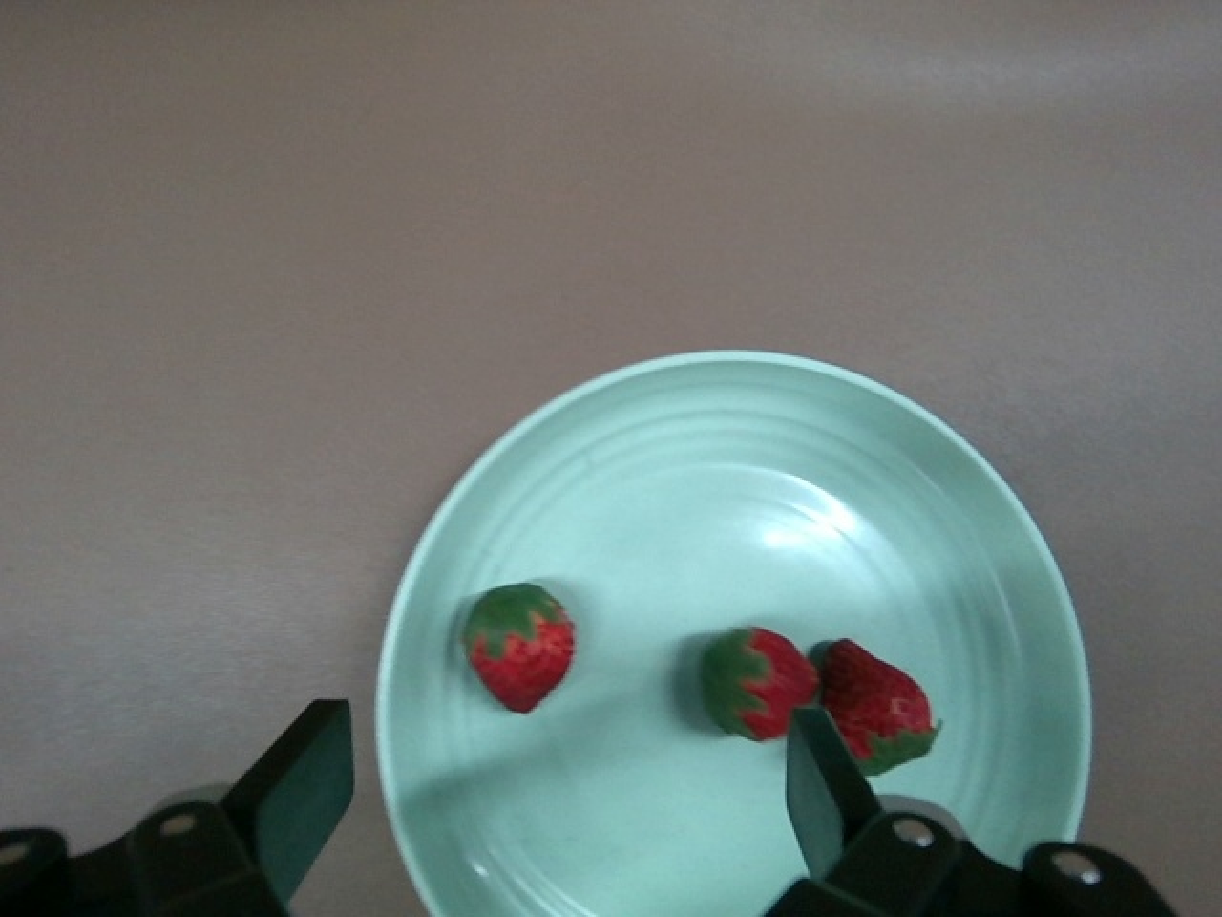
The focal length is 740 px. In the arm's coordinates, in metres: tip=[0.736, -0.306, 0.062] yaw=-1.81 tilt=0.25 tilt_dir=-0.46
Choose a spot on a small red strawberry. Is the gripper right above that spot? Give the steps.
Small red strawberry: at (520, 631)
Spot straight below the gripper: (573, 704)
Offset right in the image ~ -0.014 m
Offset up in the image ~ 0.023 m
Image right, in the arm's axes = (cos(yaw), sin(yaw)) = (cos(-1.81), sin(-1.81)) = (-0.237, -0.972)
Image up, in the arm's axes = (-sin(yaw), cos(yaw)) = (0.972, -0.237)
Move = offset right * image right + offset up * image up = -0.014 * (-0.237, -0.972) + 0.023 * (0.972, -0.237) = (0.026, 0.008) m
Goal = tip + move = (0.736, -0.306) + (0.026, 0.008) = (0.762, -0.298) m
Distance to move = sqrt(0.026**2 + 0.008**2) = 0.027 m
Lined up (within 0.02 m)? 0.027 >= 0.02, so no
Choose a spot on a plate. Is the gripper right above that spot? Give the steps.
Plate: at (694, 495)
Spot straight below the gripper: (573, 704)
Offset right in the image ~ 0.037 m
Offset up in the image ~ 0.062 m
Image right, in the arm's axes = (cos(yaw), sin(yaw)) = (cos(-1.81), sin(-1.81)) = (-0.237, -0.972)
Image up, in the arm's axes = (-sin(yaw), cos(yaw)) = (0.972, -0.237)
Move = offset right * image right + offset up * image up = 0.037 * (-0.237, -0.972) + 0.062 * (0.972, -0.237) = (0.051, -0.051) m
Goal = tip + move = (0.736, -0.306) + (0.051, -0.051) = (0.787, -0.357) m
Distance to move = sqrt(0.051**2 + (-0.051)**2) = 0.072 m
Lined up (within 0.02 m)? 0.072 >= 0.02, so no
